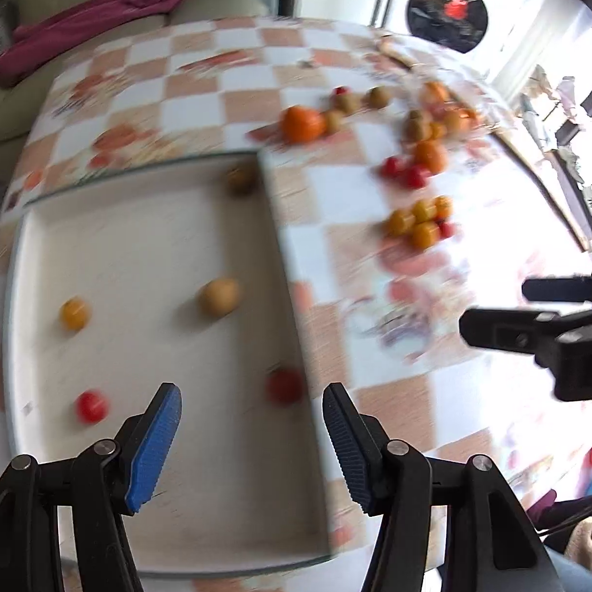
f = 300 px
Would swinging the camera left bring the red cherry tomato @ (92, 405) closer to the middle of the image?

Yes.

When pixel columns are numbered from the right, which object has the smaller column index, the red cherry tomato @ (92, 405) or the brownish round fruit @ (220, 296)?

The brownish round fruit.

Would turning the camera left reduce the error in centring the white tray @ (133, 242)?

Yes.

